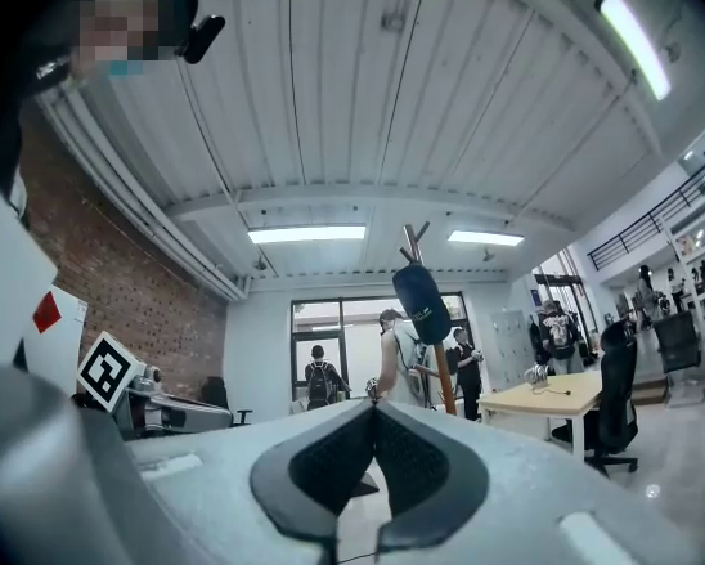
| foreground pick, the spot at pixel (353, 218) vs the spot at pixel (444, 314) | The spot at pixel (444, 314). |
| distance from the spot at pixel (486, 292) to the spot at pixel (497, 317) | 0.91 meters. |
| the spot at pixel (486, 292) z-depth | 3.58 meters. |
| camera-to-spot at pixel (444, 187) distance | 1.86 meters. |
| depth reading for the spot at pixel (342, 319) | 3.51 meters. |
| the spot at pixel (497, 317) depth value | 2.83 meters. |
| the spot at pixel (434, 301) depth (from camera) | 0.54 meters. |
